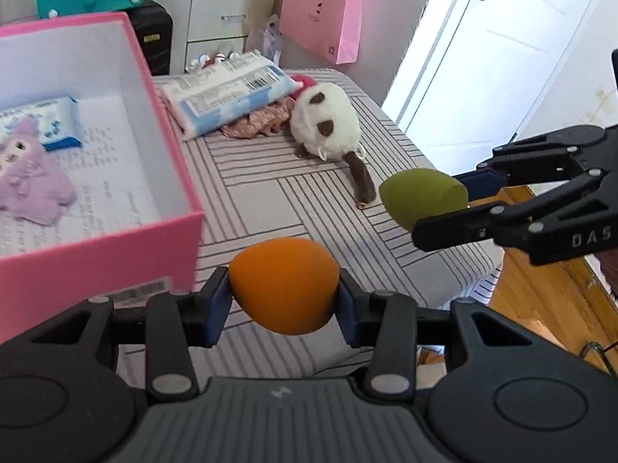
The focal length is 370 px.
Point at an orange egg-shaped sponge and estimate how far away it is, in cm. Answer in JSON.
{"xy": [283, 282], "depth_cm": 13.3}
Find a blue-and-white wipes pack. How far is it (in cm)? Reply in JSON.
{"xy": [216, 95], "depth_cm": 40.1}
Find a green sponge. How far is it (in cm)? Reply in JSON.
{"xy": [413, 194], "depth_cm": 20.0}
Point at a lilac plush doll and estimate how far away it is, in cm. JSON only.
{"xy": [17, 176], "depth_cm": 25.4}
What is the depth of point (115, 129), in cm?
36.8
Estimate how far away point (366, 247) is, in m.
0.348
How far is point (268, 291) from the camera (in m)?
0.134
